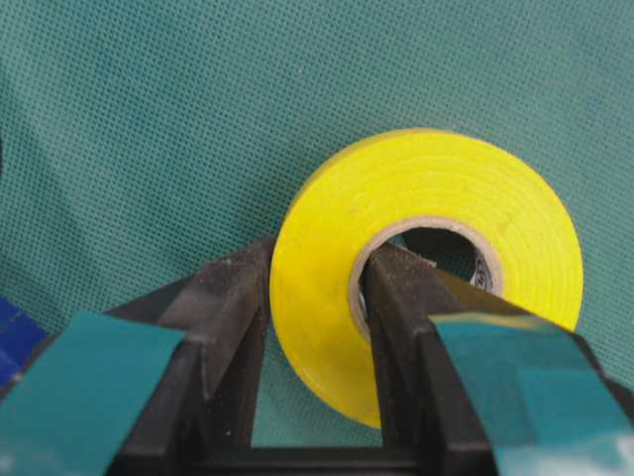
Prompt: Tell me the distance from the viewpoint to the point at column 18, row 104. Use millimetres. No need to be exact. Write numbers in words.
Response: one hundred fifty-eight millimetres

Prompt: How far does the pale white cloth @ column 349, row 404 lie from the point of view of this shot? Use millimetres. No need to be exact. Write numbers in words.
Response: pale white cloth not found

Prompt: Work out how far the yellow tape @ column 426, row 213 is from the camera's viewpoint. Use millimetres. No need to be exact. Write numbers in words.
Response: one hundred thirty-one millimetres

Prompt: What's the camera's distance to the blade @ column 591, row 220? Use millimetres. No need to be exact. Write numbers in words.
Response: not visible

